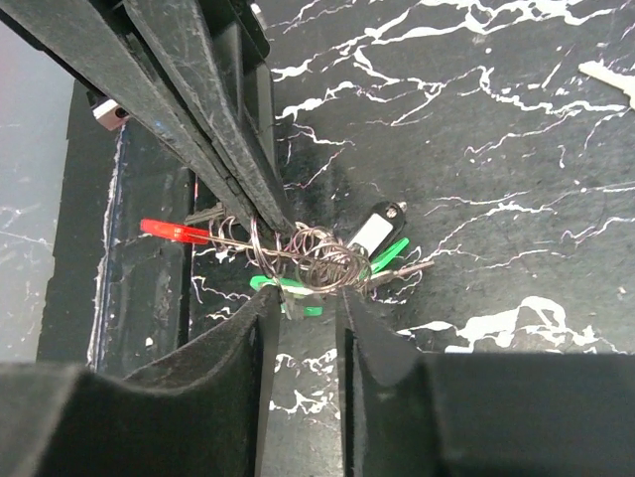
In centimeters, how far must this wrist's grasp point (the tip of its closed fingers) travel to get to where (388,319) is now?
9.9

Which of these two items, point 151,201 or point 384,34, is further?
point 151,201

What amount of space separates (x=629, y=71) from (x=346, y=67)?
167mm

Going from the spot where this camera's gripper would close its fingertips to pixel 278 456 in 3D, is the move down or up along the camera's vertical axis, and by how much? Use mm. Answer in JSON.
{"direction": "down", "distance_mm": 100}

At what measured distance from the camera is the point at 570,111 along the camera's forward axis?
0.235 m

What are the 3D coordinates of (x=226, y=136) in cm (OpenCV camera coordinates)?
(-2.7, -3.0, 12.8)

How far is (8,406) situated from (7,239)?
0.406 m

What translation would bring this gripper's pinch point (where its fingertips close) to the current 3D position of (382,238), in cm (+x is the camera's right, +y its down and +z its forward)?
(4.2, -1.9, 10.0)

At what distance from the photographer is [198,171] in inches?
5.17

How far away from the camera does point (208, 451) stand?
0.062 m

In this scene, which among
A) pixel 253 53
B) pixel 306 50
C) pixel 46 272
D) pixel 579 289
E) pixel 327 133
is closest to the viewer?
pixel 253 53

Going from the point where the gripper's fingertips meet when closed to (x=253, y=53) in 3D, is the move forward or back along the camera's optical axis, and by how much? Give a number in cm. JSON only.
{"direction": "forward", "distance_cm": 2.0}

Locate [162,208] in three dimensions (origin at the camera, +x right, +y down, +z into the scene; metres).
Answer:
(-0.113, -0.022, 0.317)

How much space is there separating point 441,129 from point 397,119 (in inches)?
1.13

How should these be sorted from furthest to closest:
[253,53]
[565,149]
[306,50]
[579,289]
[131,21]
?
[306,50] → [565,149] → [579,289] → [253,53] → [131,21]

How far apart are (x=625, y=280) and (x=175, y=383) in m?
0.218

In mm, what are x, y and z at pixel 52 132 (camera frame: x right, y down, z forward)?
(-235, -94, 385)

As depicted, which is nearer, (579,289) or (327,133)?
(579,289)

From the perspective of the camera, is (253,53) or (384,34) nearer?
(253,53)

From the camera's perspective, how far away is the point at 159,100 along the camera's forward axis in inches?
4.89

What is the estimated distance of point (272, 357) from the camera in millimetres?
135

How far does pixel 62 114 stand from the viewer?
387 mm

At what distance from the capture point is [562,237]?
0.713 ft

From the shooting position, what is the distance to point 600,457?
2.8 centimetres

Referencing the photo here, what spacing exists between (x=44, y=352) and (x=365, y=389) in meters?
0.325

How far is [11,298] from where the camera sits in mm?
339

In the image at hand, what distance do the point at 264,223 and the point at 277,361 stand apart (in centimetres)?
13.2
